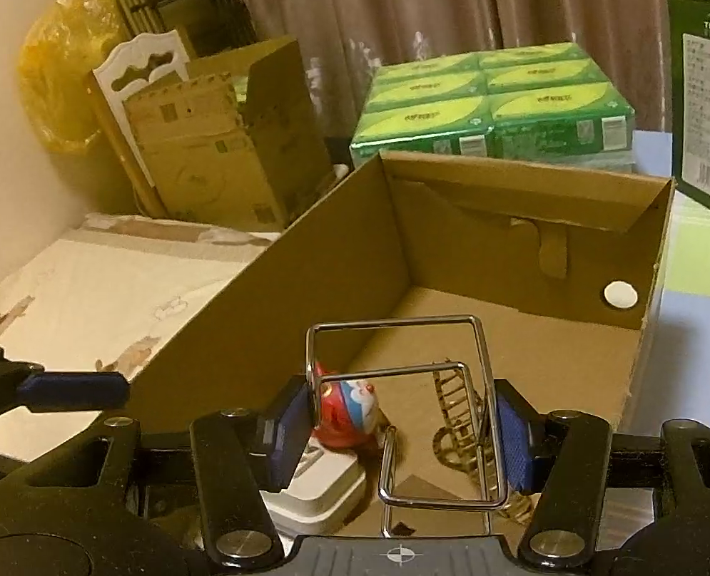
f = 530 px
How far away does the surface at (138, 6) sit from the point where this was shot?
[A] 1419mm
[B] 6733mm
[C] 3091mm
A
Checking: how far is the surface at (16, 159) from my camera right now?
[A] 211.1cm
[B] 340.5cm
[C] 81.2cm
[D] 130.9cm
D
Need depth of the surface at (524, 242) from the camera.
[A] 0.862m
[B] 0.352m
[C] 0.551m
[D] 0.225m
B
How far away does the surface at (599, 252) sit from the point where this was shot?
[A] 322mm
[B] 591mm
A
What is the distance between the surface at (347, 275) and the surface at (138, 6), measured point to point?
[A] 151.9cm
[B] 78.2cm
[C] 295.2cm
A
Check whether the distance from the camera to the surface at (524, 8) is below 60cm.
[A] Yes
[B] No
B
